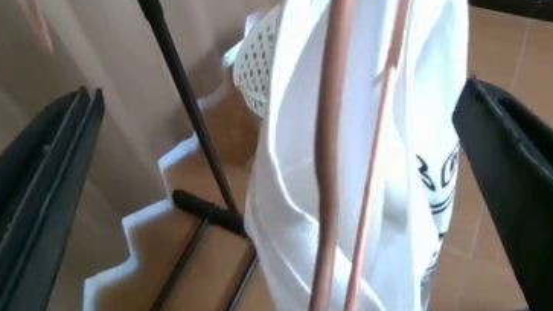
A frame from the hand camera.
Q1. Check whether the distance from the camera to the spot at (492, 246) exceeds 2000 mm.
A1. no

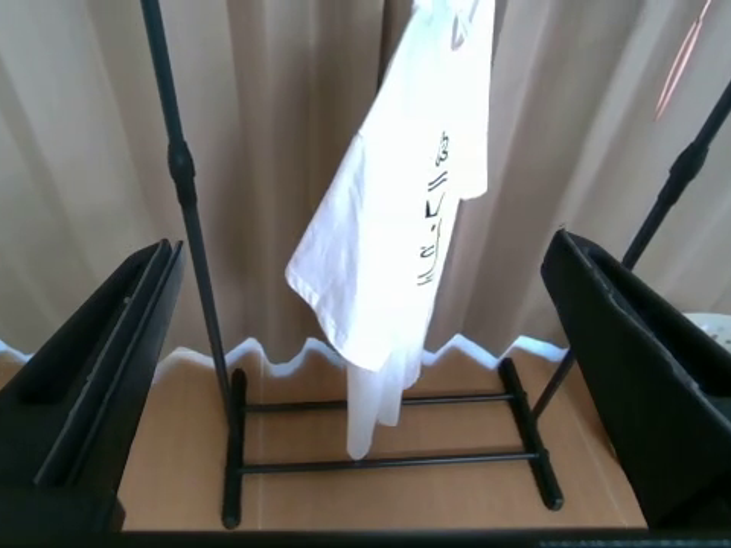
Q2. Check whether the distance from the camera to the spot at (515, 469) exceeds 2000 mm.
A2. no

